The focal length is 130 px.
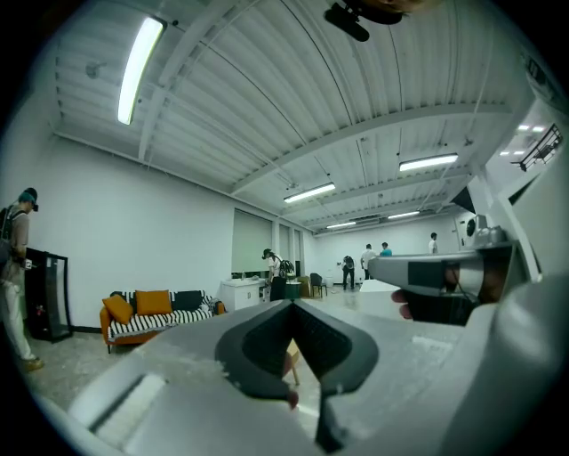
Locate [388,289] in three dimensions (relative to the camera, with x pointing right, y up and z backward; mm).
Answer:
(1766, -1005, -1929)

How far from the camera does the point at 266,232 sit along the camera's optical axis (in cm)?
419.5

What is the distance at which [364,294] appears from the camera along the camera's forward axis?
209.1cm

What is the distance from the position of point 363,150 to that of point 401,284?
8.432ft

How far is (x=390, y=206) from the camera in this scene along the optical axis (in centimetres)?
388.0

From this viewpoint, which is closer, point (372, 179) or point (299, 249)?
point (372, 179)

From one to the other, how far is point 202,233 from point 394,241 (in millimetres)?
6337

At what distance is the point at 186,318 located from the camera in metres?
1.380

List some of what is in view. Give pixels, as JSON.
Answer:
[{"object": "table", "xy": [291, 359]}]

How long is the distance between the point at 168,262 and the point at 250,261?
199.2cm

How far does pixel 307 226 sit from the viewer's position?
5380 mm

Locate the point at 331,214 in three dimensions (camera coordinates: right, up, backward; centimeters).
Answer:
(156.2, 67.5, -474.0)

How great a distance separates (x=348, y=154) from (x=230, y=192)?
8.271 feet

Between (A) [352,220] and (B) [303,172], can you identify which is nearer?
(B) [303,172]

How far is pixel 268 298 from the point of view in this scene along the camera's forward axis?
2870 mm

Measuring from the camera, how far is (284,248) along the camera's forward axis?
4904 millimetres

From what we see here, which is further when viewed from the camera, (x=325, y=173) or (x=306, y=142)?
(x=325, y=173)

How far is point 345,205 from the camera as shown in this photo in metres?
4.055
